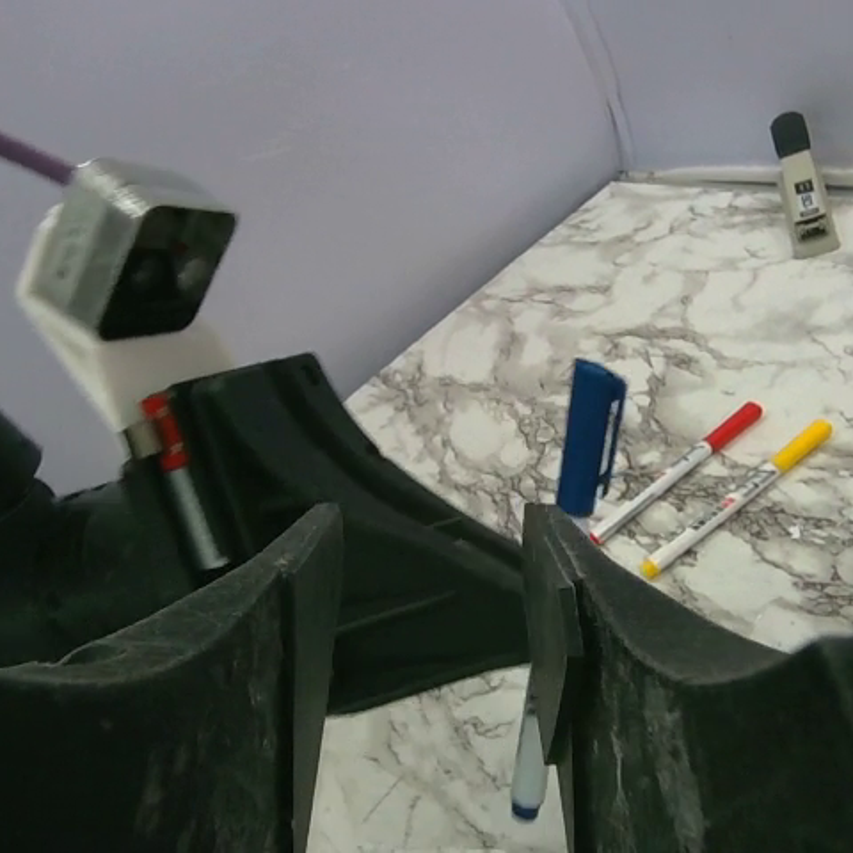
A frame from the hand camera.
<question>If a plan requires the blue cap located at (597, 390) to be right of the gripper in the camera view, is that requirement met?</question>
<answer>yes</answer>
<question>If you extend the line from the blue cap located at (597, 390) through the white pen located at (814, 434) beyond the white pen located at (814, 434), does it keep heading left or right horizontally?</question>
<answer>right</answer>
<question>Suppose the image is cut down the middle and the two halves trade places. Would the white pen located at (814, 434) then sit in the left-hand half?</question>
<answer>yes</answer>
